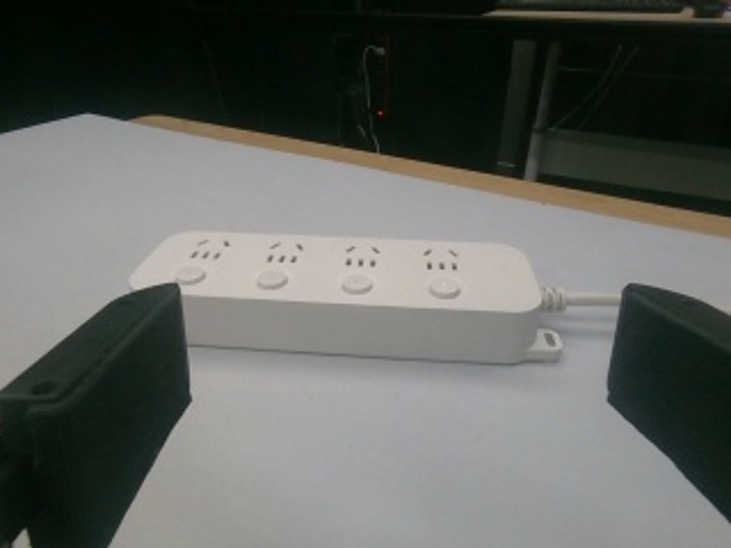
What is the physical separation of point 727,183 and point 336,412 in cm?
178.3

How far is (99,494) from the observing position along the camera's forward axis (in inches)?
2.47

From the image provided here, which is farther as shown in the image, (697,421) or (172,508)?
(172,508)

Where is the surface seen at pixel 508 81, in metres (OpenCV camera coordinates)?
(0.525, -0.714, 1.856)

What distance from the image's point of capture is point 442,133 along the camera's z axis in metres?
2.066

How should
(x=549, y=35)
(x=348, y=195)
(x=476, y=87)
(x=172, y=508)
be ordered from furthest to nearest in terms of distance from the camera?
1. (x=476, y=87)
2. (x=549, y=35)
3. (x=348, y=195)
4. (x=172, y=508)

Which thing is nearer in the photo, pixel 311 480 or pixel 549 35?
pixel 311 480

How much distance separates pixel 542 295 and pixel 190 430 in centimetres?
17.7

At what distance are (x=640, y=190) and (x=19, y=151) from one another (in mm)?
1778

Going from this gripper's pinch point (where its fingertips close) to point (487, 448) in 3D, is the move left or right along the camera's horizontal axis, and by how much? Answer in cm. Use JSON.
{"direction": "right", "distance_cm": 4.4}

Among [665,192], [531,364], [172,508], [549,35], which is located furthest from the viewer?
[665,192]

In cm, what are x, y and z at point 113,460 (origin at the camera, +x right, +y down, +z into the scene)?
(-3.5, 2.5, 6.6)

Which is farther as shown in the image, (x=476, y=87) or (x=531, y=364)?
(x=476, y=87)

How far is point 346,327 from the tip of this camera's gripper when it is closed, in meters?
0.123

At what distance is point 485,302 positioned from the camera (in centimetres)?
23.0

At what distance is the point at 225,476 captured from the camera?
18.2 cm

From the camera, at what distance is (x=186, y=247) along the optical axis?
269 millimetres

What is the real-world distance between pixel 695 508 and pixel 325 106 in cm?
163.2

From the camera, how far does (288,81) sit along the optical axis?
163.8 cm

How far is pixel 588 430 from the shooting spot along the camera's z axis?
207 millimetres

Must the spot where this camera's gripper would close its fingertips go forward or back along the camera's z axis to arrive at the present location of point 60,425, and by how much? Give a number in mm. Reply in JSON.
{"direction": "back", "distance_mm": 57}

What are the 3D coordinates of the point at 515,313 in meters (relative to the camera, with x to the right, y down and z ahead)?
(0.066, 0.018, 0.225)

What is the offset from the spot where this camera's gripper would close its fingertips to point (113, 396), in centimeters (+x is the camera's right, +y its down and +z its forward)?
(-3.8, 1.0, -4.7)

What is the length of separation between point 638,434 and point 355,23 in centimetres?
113.1

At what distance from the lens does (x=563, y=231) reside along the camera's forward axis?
0.368m

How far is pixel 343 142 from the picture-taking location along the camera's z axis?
1829 millimetres

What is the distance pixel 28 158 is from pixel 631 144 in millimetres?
1679
